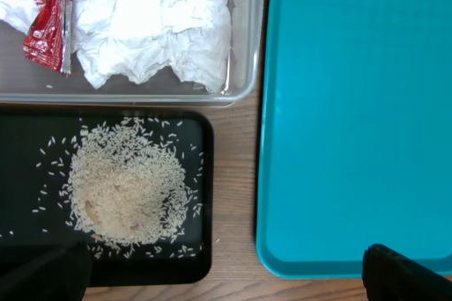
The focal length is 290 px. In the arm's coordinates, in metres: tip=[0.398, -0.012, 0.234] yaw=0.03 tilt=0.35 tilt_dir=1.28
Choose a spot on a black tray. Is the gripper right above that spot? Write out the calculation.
Black tray: at (7, 132)
Going straight down, the gripper lands at: (204, 157)
Offset right in the picture ≈ -0.210 m
Offset up in the picture ≈ 0.027 m
Picture right, in the arm's axes = (cos(yaw), sin(yaw)) = (cos(0.03), sin(0.03)) = (1.000, 0.030)
Picture up, in the arm's axes = (-sin(yaw), cos(yaw)) = (-0.030, 1.000)
Move = offset right × picture right + offset up × picture up = -0.210 × (1.000, 0.030) + 0.027 × (-0.030, 1.000) = (-0.211, 0.021) m
Target = tip + move = (0.398, -0.012) + (-0.211, 0.021) = (0.187, 0.009) m
Distance to move = √((-0.211)² + 0.021²) = 0.212 m
Lined up (within 0.02 m)? 0.212 ≥ 0.02, so no
